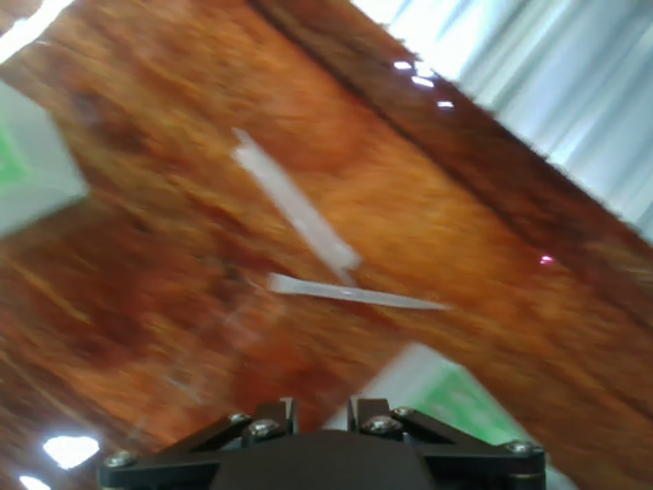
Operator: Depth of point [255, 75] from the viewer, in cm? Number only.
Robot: 36.6
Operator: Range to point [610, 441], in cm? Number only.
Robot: 36.4
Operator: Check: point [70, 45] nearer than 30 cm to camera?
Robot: no
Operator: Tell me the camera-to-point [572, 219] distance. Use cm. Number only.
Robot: 36.8
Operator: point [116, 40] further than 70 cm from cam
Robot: no
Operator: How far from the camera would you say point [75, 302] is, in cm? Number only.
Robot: 36.5
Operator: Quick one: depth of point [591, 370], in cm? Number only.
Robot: 36.5
